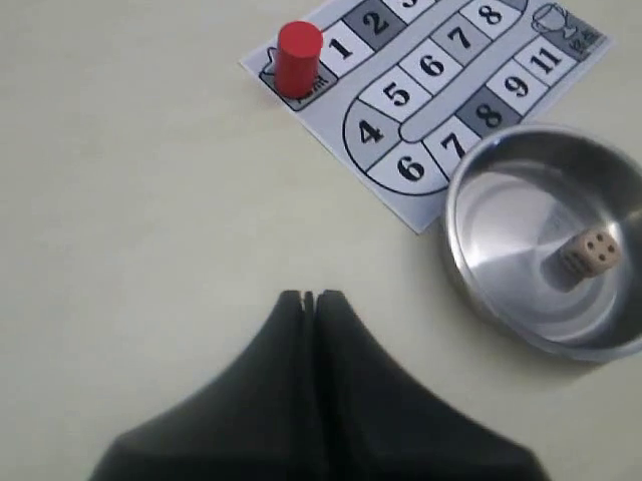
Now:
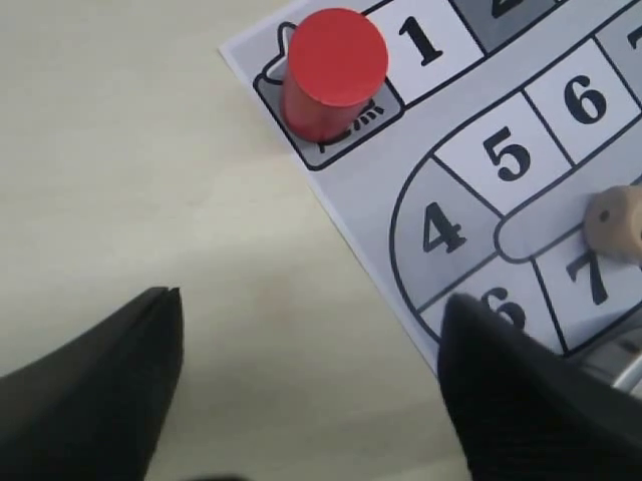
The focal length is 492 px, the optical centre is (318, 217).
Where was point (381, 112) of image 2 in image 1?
[327, 82]
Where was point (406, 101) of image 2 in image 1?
[339, 76]
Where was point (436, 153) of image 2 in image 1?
[359, 97]
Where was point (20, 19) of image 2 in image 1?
[140, 60]
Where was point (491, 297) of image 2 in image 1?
[403, 161]
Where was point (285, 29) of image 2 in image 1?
[271, 50]
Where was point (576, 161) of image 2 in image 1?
[434, 94]
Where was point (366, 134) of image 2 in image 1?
[321, 92]
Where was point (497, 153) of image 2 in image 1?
[391, 94]
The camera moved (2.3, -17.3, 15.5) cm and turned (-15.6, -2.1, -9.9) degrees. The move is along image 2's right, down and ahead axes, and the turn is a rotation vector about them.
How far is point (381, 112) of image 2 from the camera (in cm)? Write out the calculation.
In image 1: (327, 82)
Lens distortion: small
With the camera's turn undone = (327, 82) rotated by (15.6, 2.1, 9.9) degrees = (386, -72)
Shift in y = -72 - 112 = -184 px
Pixels from centre = -72 - 217 = -289 px
Depth = (focal length * move down - pixels from centre * move ahead) / shift = (492 * (-17.3) - (-289) * 15.5) / (-184) = (-8511.6 - (-4479.5)) / (-184) = -4032.1 / (-184) = 21.9 cm
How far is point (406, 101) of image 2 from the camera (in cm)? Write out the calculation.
In image 1: (339, 76)
Lens distortion: small
With the camera's turn undone = (339, 76) rotated by (15.6, 2.1, 9.9) degrees = (401, -77)
Shift in y = -77 - 101 = -178 px
Pixels from centre = -77 - 217 = -294 px
Depth = (focal length * move down - pixels from centre * move ahead) / shift = (492 * (-17.3) - (-294) * 15.5) / (-178) = (-8511.6 - (-4557)) / (-178) = -3954.6 / (-178) = 22.2 cm
